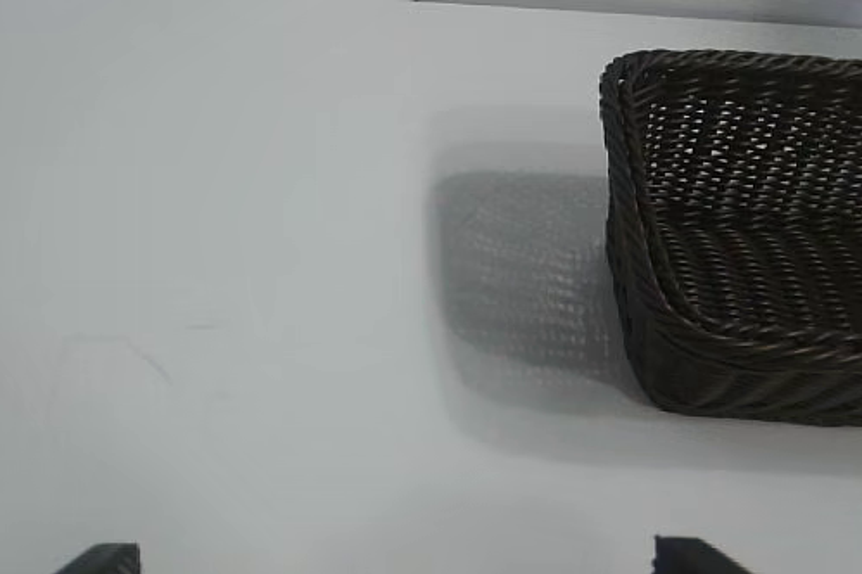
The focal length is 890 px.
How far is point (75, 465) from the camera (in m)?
0.401
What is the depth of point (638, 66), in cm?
45.2
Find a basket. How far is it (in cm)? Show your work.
Location: (776, 242)
Edges: (773, 56), (773, 419)
Apparent span = 419 - 56 = 363 px
True span ~ 19.3 cm
Distance from the camera = focal length * true span / apparent span = 890 * 19.3 / 363 = 47.3 cm
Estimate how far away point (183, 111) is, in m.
0.562
